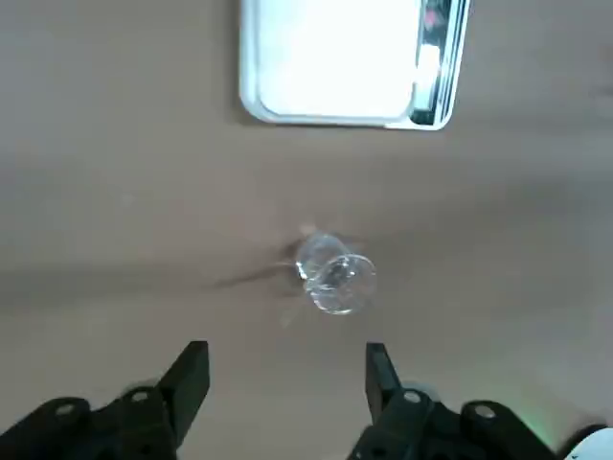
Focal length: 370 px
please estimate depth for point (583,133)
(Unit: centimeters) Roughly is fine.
About 44cm.
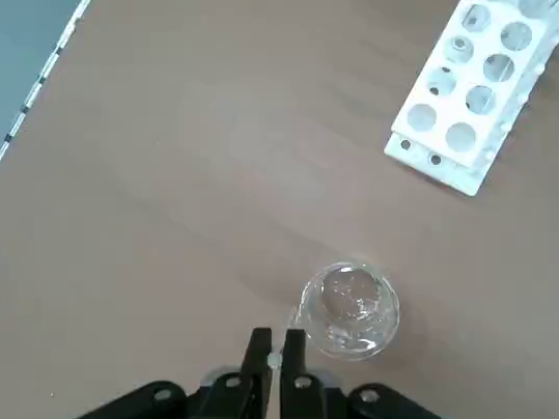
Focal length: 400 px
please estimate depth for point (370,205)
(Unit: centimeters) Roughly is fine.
About 41cm.
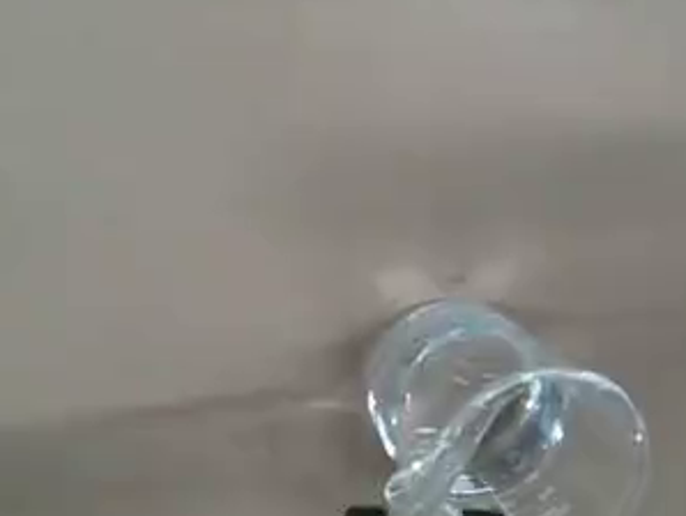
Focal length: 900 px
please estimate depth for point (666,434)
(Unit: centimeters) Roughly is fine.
About 29cm.
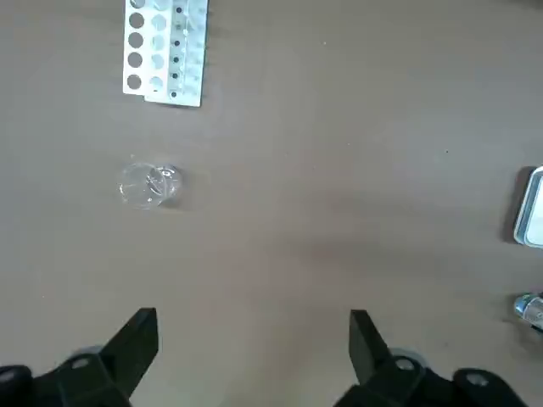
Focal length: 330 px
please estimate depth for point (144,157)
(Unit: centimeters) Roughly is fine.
About 62cm.
